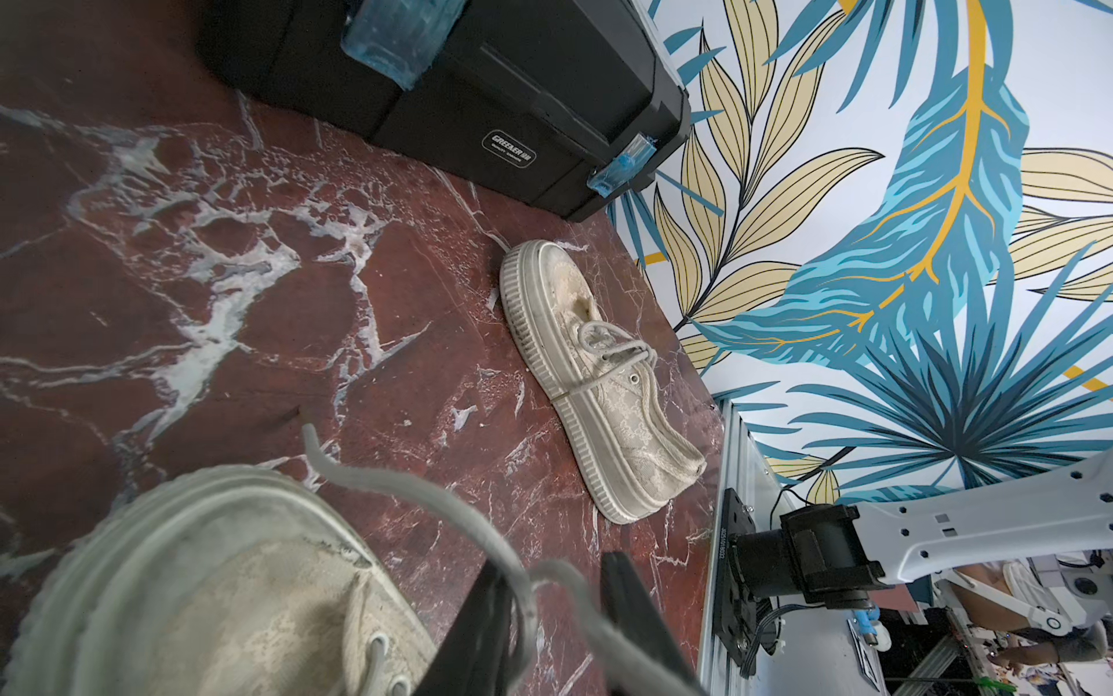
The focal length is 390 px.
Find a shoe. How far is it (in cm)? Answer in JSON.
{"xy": [589, 363], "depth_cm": 32.5}
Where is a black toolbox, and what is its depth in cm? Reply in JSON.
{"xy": [550, 78], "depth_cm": 29.6}
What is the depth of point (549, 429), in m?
0.330
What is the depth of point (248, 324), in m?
0.194
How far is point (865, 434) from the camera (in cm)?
66.0
